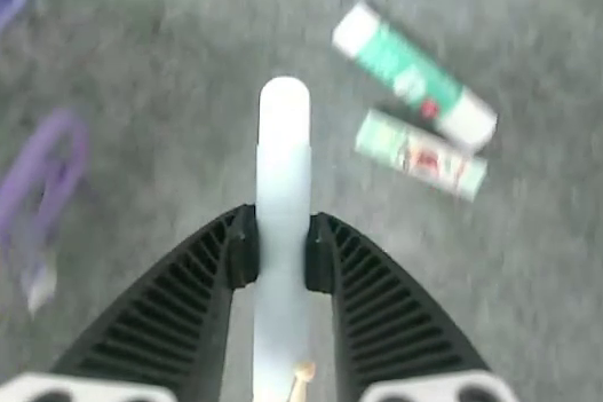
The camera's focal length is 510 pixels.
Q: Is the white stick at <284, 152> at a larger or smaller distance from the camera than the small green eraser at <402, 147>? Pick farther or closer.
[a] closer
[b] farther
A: a
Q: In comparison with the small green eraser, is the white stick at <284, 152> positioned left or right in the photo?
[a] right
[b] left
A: b
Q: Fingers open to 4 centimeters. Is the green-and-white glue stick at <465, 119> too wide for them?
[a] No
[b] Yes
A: a
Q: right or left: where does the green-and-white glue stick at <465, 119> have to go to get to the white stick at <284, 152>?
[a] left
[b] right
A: a
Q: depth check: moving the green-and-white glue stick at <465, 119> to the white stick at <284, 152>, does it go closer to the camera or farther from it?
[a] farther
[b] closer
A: b
